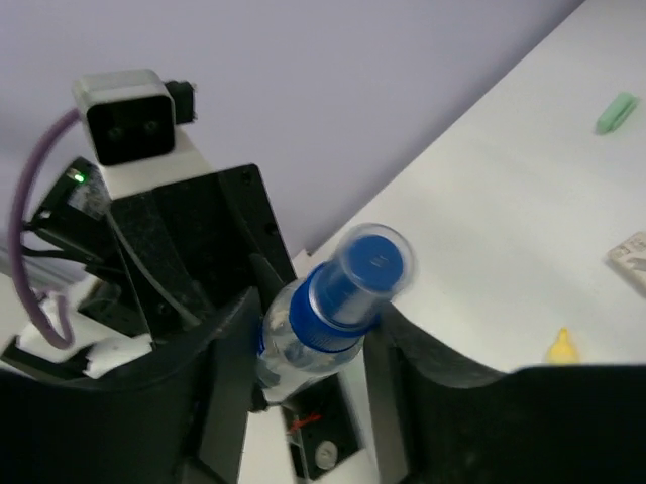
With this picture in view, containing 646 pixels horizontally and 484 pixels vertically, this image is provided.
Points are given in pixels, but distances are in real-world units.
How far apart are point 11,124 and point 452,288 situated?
0.60 metres

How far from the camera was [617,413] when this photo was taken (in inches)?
1.23

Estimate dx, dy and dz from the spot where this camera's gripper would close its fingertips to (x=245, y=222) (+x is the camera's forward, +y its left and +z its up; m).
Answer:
(0.063, 0.037, 0.031)

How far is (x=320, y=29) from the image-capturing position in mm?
548

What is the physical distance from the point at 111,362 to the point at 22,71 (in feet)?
1.24

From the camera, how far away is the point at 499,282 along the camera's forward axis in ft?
1.37

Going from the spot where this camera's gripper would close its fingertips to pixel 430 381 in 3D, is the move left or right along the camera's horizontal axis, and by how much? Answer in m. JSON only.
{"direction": "right", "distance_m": 0.022}

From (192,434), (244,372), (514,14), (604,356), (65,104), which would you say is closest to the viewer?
(192,434)

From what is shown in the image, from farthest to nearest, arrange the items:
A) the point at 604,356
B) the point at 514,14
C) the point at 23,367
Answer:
the point at 514,14, the point at 23,367, the point at 604,356

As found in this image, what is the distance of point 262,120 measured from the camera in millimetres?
598

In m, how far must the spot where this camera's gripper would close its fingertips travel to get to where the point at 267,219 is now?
0.08

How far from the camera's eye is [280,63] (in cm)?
56.0

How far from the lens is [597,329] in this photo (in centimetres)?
32.8

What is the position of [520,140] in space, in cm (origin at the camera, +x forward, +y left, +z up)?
(50.9, -25.1, 13.4)

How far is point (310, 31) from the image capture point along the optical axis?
0.55m

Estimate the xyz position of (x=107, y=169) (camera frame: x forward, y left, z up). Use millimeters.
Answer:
(209, 115, 40)

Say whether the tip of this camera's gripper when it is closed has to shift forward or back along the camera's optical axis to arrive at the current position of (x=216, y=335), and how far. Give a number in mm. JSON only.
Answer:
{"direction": "back", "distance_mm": 52}

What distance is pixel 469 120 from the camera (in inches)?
23.86

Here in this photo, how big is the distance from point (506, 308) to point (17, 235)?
41.3 centimetres

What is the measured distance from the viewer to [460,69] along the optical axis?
2.013 ft

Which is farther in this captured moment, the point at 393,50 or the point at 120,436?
the point at 393,50

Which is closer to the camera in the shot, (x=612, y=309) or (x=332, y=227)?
(x=612, y=309)

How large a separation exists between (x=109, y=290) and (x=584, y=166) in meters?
0.48

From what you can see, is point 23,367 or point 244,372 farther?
point 23,367

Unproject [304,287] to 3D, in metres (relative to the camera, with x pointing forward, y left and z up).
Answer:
(0.110, 0.006, -0.012)

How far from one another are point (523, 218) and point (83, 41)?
22.36 inches

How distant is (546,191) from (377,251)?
16.64 inches
